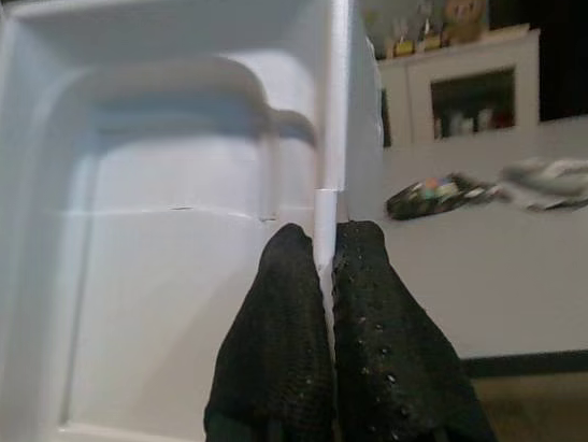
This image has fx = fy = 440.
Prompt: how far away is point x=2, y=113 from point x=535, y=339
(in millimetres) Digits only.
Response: 298

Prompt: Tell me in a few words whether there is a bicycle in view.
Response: No, no bicycle is visible.

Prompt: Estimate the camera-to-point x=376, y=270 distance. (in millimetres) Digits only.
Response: 71

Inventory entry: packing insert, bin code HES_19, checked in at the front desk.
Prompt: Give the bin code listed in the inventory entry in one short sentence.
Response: The bin code is HES_19.

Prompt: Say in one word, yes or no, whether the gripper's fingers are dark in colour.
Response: Yes

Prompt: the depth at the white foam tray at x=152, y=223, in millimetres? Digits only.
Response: 130

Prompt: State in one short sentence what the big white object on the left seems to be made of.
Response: It seems to be made of white foam.

